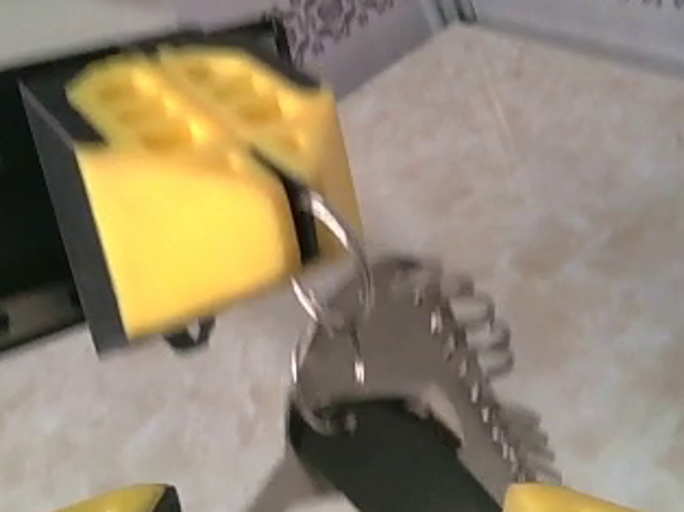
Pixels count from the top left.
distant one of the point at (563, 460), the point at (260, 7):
the point at (260, 7)
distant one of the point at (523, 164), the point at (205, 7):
the point at (205, 7)
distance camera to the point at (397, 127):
768mm
